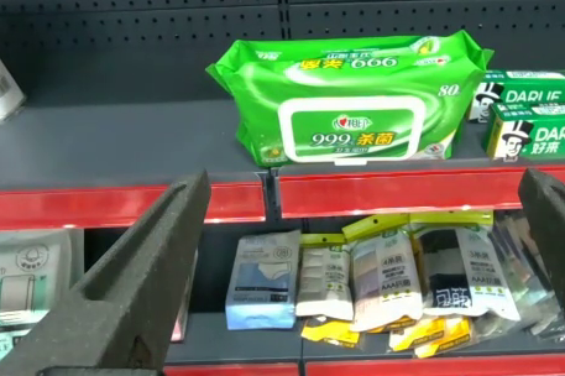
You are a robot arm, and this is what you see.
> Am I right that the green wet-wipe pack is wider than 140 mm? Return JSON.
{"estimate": false}
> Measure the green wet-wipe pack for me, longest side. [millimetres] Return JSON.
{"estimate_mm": 183}
